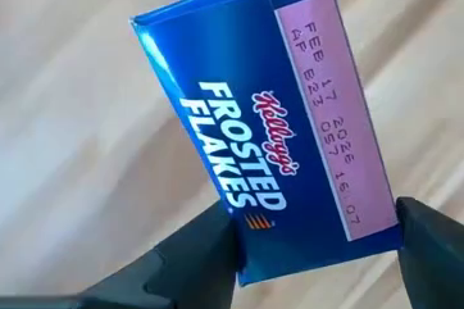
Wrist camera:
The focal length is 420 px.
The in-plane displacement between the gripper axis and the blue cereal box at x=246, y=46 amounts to 1.8 centimeters left and 4.6 centimeters up.
